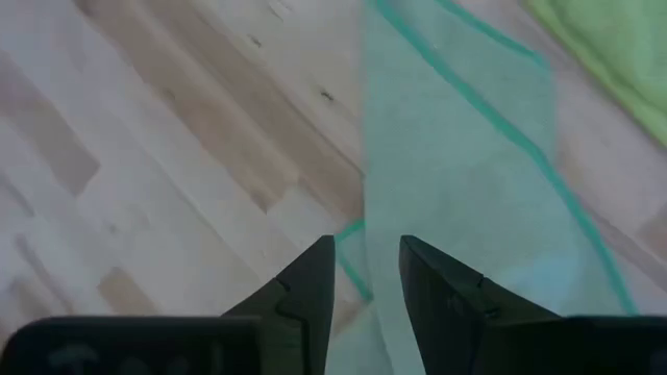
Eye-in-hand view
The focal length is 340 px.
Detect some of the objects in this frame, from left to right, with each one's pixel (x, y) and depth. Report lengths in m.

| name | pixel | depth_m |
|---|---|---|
| teal cloth | [360, 349] | 0.262 |
| teal cloth | [459, 125] | 0.241 |
| lime green cloth | [622, 43] | 0.208 |

